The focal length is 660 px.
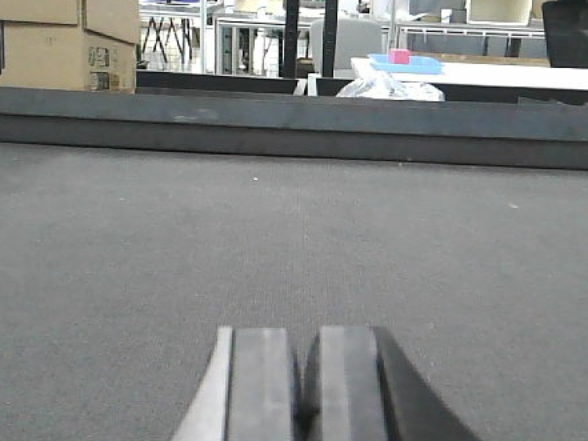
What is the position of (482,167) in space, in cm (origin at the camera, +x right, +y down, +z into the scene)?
(25.9, -7.4, 90.8)

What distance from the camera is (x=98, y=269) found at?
553 mm

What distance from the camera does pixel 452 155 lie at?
910 millimetres

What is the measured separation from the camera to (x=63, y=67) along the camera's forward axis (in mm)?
904

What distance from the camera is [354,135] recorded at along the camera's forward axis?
0.90 meters

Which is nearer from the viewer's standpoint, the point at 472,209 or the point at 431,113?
the point at 472,209

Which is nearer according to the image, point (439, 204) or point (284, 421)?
point (284, 421)

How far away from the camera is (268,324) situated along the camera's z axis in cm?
48.1

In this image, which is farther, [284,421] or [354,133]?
[354,133]

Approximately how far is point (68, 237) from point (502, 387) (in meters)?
0.40

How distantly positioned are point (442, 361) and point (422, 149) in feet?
1.67

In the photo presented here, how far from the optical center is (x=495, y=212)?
0.73m

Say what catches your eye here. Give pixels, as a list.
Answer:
- blue tray (404,61)

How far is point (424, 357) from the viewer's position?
0.45 m

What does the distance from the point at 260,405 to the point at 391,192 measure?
702 millimetres

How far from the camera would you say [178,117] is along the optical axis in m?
0.89

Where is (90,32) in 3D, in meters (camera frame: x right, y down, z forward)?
(-0.282, -0.260, 0.913)

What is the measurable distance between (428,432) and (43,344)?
0.41 m
